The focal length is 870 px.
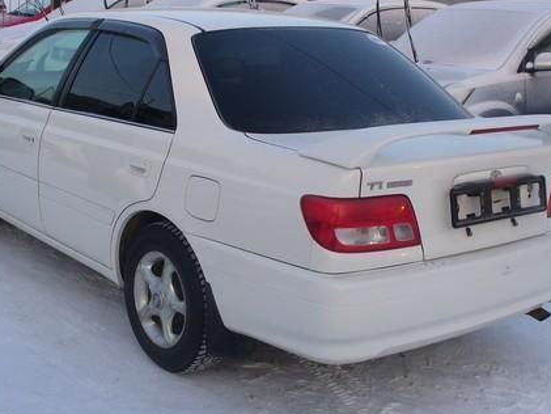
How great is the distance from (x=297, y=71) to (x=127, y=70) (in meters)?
0.89

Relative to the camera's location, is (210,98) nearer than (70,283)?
Yes

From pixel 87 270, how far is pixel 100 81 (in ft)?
4.46

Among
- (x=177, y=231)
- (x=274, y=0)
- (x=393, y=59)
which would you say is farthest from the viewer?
(x=274, y=0)

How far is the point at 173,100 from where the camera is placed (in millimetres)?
3991

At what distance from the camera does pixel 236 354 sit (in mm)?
3868

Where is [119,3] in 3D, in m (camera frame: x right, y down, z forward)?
(-2.58, -3.37, 14.36)

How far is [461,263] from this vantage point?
349cm

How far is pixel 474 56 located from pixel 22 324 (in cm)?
488

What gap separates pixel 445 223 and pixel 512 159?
457mm

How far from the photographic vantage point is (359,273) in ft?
10.7

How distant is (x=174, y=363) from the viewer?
392 cm

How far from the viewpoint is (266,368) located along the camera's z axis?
4174 millimetres

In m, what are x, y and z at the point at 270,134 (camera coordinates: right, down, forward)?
(-0.02, -0.31, 3.69)

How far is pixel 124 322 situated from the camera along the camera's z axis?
15.1 ft

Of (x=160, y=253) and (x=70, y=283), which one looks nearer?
(x=160, y=253)

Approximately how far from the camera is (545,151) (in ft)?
12.5

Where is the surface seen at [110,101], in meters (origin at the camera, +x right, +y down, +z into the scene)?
(-0.84, -0.54, 4.40)

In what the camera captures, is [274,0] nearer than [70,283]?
No

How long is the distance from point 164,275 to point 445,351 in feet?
4.97

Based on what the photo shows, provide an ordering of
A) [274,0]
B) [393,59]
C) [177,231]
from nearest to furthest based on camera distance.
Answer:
[177,231], [393,59], [274,0]

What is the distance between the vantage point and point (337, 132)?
3.79 m

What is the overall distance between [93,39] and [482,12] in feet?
15.7
